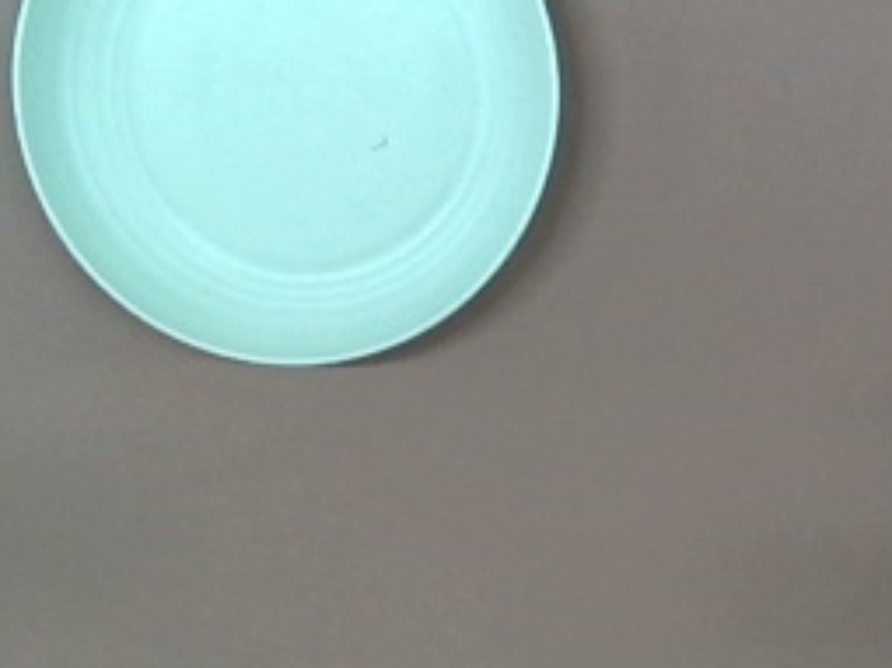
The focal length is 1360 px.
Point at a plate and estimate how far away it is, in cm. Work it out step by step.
Pixel: (285, 75)
Edges: (15, 85), (557, 85)
Apparent size = 557 - 15 = 542 px
Real size ~ 22.5 cm
Depth = focal length * real size / apparent size = 1360 * 22.5 / 542 = 56.5 cm
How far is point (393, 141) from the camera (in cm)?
57.2
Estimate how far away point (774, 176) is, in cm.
56.7
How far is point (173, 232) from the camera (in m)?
0.58
